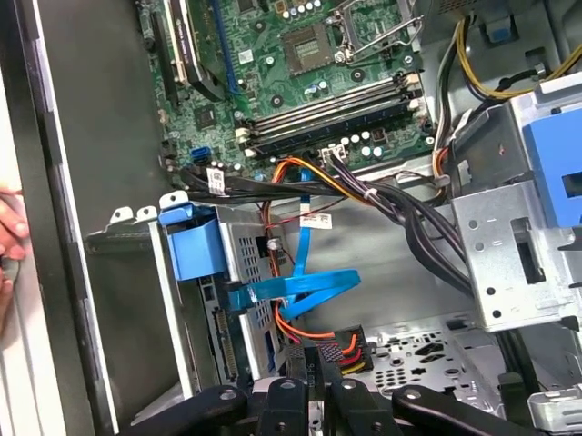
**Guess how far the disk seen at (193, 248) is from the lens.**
19.5 cm

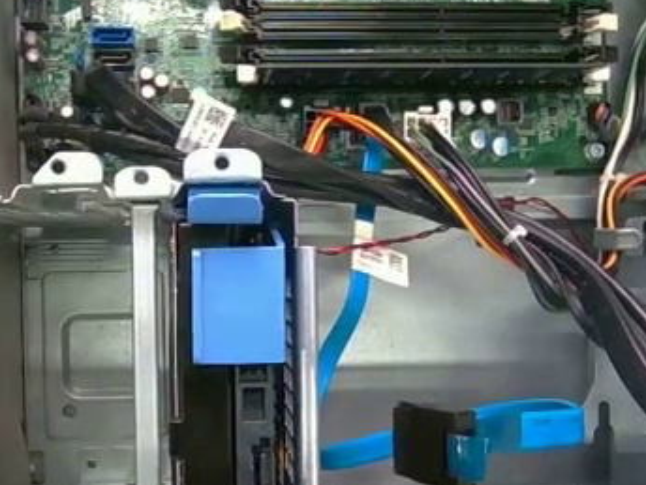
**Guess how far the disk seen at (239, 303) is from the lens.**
16.7 cm

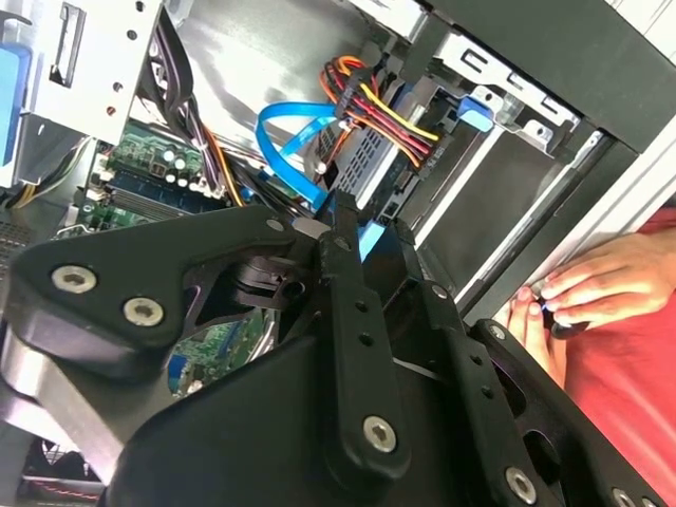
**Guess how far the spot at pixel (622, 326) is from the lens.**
63.4 cm

